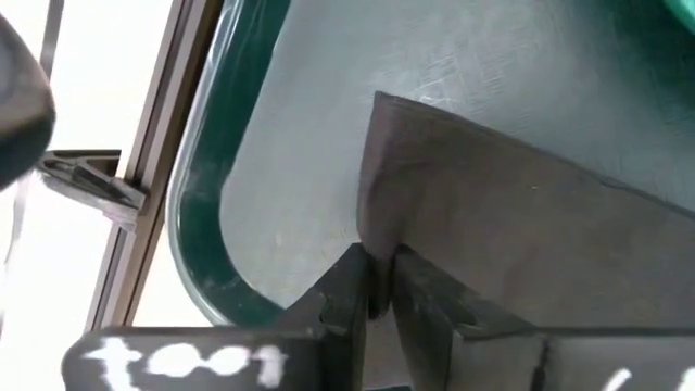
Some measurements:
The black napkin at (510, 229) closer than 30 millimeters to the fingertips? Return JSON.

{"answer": false}

